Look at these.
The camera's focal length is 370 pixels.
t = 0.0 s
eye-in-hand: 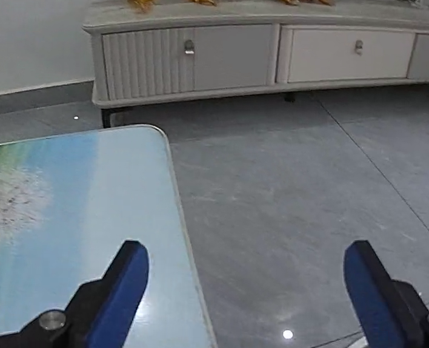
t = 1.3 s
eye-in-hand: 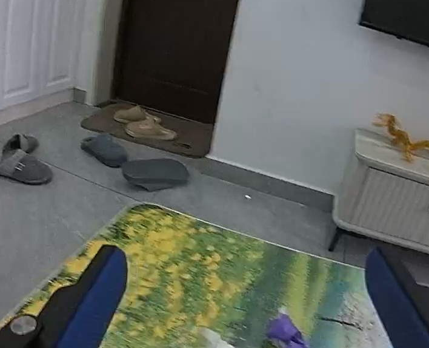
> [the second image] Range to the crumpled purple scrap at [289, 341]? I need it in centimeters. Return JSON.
{"result_cm": 37}
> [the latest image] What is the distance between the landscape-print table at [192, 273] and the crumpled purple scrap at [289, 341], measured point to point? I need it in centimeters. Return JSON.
{"result_cm": 17}
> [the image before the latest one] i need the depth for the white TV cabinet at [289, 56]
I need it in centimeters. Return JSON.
{"result_cm": 125}
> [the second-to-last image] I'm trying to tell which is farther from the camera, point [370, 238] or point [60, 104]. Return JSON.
{"result": "point [60, 104]"}
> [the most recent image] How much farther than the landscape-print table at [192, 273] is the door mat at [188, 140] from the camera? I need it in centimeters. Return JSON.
{"result_cm": 159}
